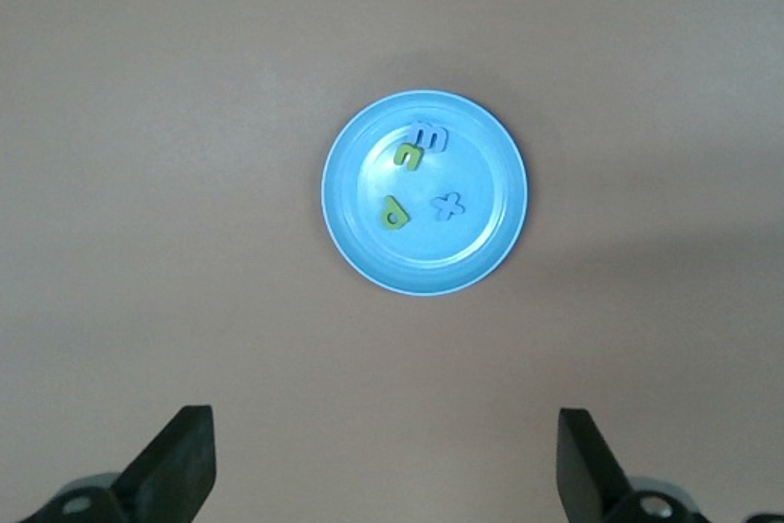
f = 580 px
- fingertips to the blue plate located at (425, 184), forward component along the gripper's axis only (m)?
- It's 0.426 metres.
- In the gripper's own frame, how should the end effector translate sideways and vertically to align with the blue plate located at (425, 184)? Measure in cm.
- You'd move 1.3 centimetres to the right and 6.2 centimetres up.
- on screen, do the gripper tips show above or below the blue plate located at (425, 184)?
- In the 2D image, the gripper tips are below the blue plate located at (425, 184).
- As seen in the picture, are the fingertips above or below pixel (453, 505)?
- In the picture, the fingertips are above pixel (453, 505).
